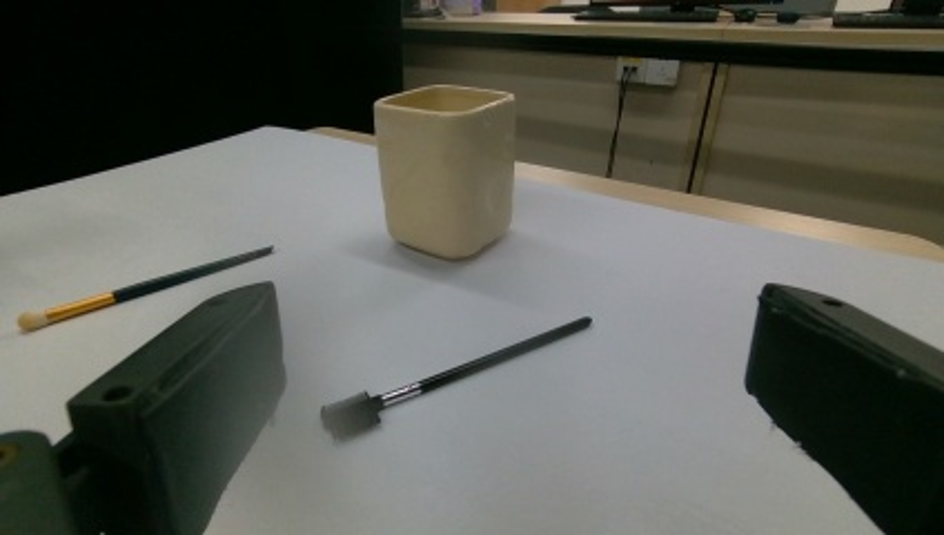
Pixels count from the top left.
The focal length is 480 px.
width check, the cream square cup near (x=444, y=125) vs 20 centimeters: is it wider
no
